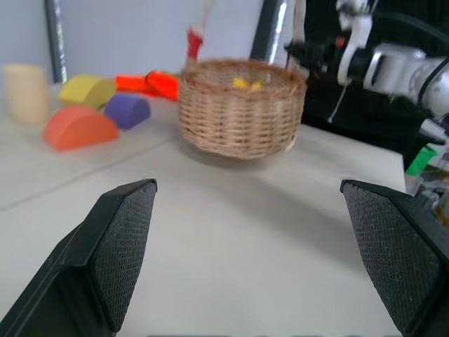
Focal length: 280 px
[INFO] estimated depth of the basket: 363 millimeters
[INFO] the basket - width: 182 millimeters
